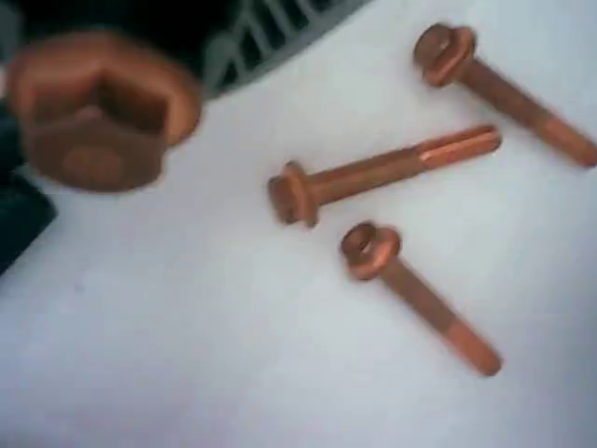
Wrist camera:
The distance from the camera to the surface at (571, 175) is 26 cm.
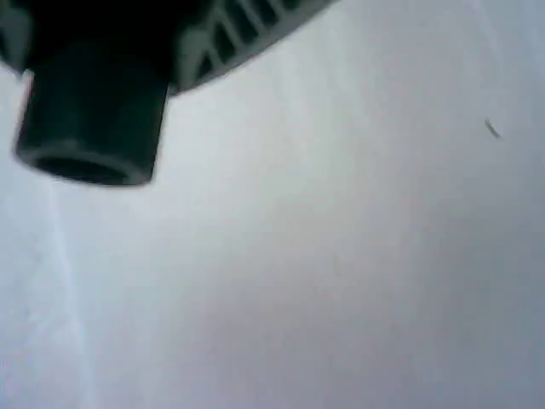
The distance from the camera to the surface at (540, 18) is 19 cm.
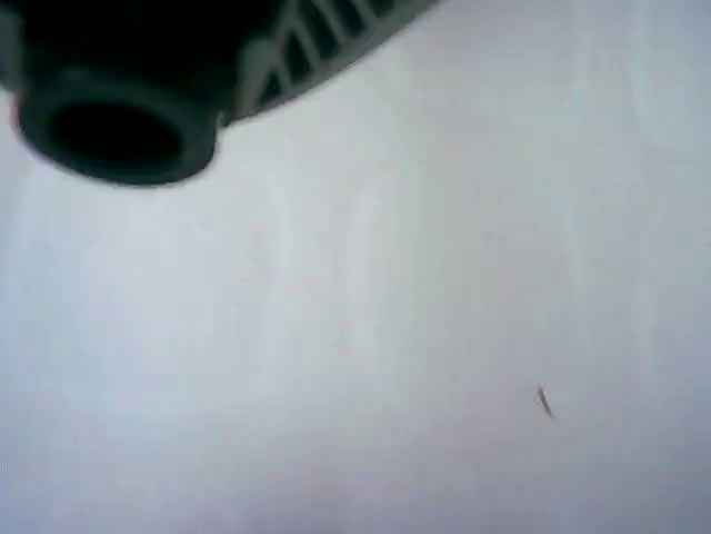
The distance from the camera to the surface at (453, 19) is 21 cm.
